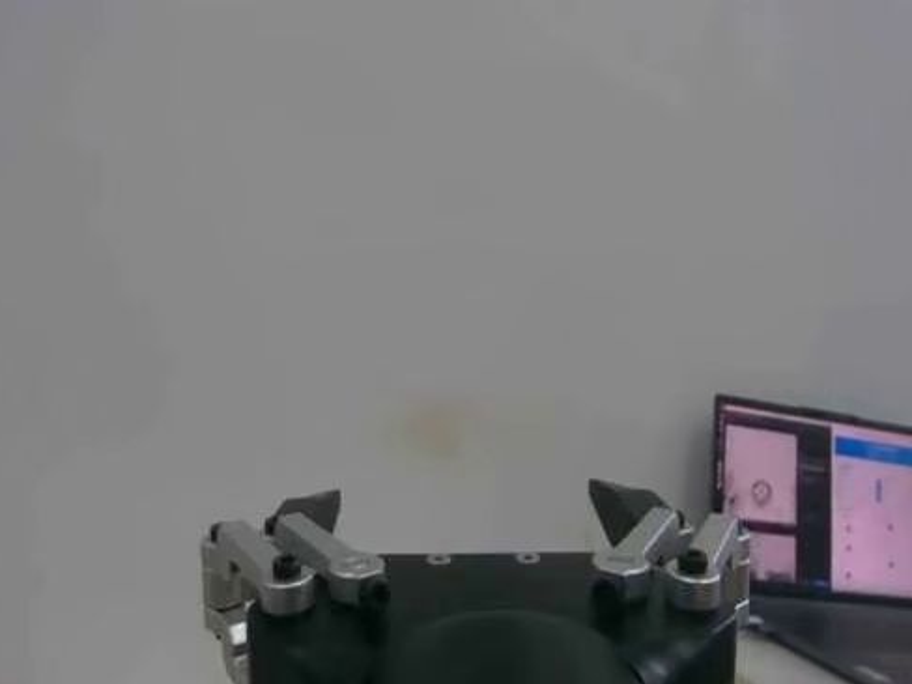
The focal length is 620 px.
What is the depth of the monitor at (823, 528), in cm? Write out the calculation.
Actual size: about 23.4 cm
Opposite edges: (818, 596), (834, 414)
Apparent size = sqrt((834 - 818)^2 + (596 - 414)^2) = 183 px
Depth = focal length * actual size / apparent size = 620 * 23.4 / 183 = 79.3 cm
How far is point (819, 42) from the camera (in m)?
0.886
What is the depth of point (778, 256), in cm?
85.4
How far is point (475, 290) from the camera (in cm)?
75.1
